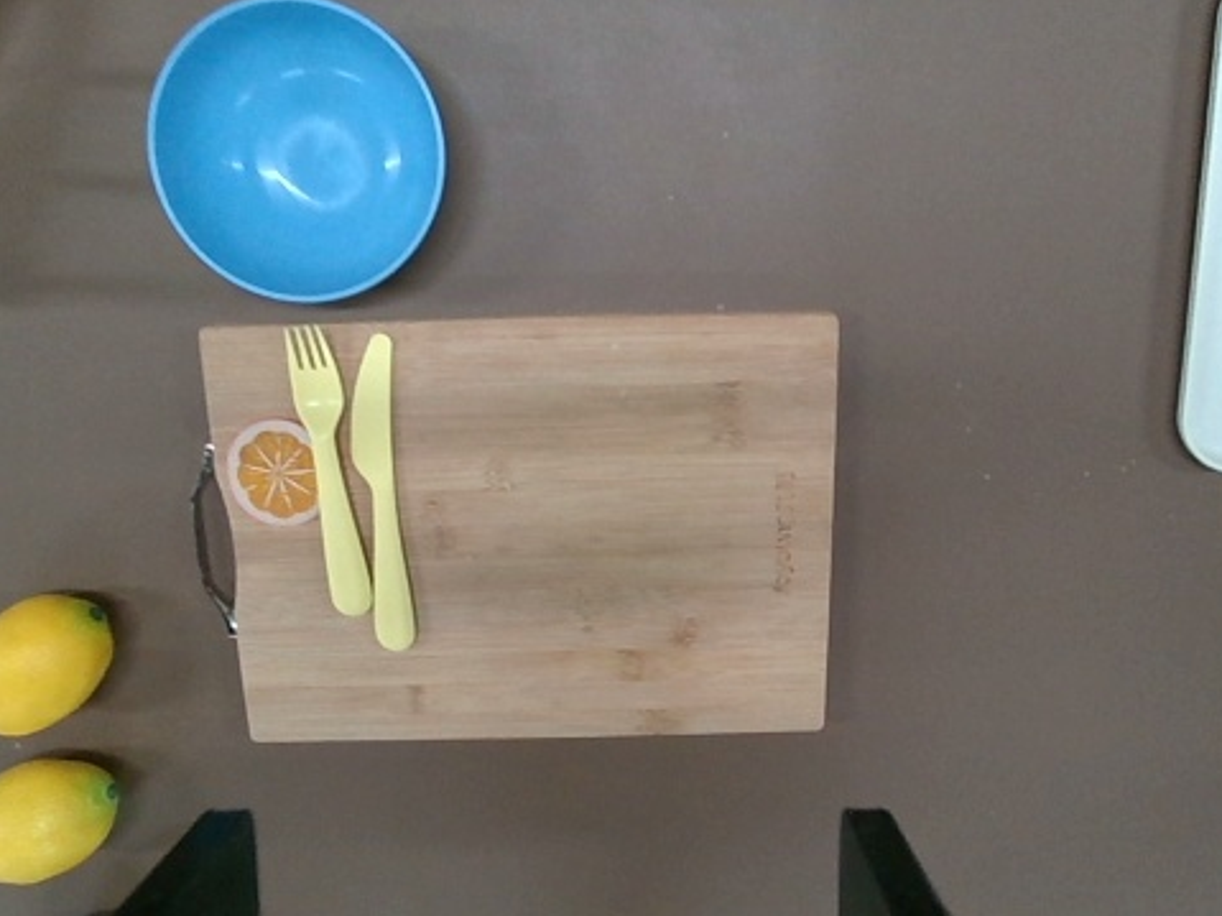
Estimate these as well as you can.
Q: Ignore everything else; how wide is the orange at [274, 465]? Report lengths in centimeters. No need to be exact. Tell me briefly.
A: Edge to edge, the orange at [274, 465] spans 5 centimeters.
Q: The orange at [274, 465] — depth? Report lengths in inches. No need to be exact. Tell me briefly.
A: The range from the camera to the orange at [274, 465] is 20 inches.
